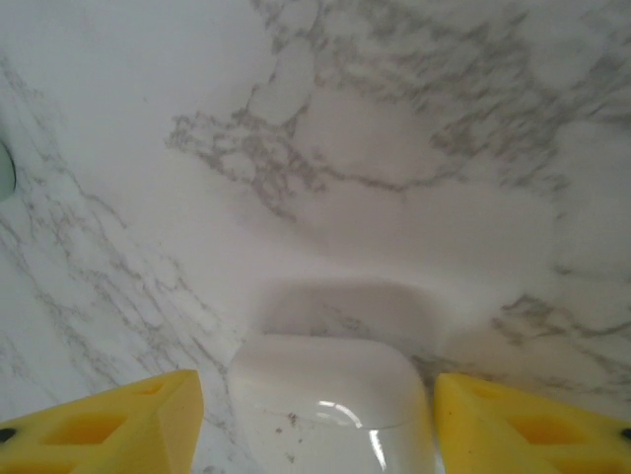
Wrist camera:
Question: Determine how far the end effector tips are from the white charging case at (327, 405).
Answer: 5mm

